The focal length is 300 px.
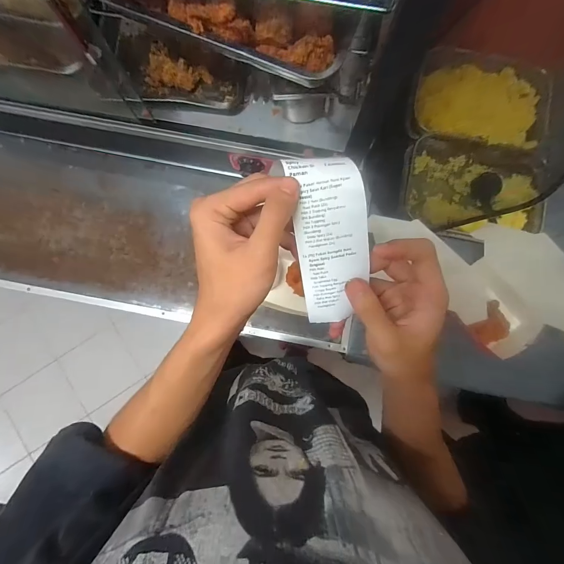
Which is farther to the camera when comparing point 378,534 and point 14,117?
point 14,117

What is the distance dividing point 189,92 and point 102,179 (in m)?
0.292

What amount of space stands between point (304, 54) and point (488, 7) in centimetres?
70.3

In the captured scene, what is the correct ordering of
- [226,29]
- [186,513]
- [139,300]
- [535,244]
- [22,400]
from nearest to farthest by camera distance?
[186,513] → [226,29] → [535,244] → [139,300] → [22,400]

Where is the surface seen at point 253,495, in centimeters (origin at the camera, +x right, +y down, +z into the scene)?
(-2.0, 15.0, 21.3)

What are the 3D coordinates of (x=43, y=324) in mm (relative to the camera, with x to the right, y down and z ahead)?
(-1229, 219, 1563)

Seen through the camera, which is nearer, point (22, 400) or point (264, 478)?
point (264, 478)

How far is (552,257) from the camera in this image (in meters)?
0.514

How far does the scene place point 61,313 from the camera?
1.571 m

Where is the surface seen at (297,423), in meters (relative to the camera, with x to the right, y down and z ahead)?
(0.017, 0.149, 0.320)

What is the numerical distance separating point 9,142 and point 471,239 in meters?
1.041

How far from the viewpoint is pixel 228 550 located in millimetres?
178

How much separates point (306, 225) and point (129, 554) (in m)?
0.236

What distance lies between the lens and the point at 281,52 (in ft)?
1.445

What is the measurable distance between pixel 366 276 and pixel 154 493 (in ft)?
0.757

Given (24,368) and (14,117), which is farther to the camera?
(24,368)

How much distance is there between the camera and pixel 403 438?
32.0 centimetres

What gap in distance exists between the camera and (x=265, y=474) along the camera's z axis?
23.5 cm

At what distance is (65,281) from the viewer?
65.1 cm

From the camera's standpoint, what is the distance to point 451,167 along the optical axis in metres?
0.688

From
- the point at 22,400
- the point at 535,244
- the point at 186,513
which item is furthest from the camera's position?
the point at 22,400

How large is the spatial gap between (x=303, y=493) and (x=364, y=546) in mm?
49

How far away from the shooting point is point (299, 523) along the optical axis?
0.200m
